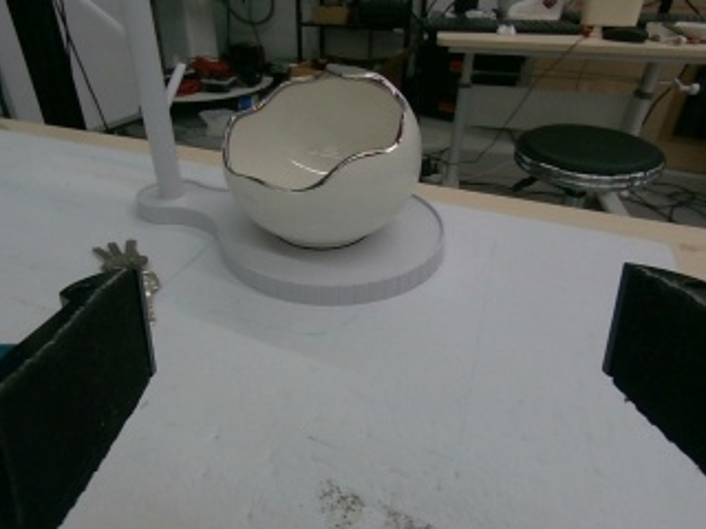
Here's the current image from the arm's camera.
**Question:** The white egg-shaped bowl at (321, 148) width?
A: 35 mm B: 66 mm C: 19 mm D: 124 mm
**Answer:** D

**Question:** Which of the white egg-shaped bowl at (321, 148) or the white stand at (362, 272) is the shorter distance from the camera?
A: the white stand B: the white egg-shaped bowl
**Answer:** A

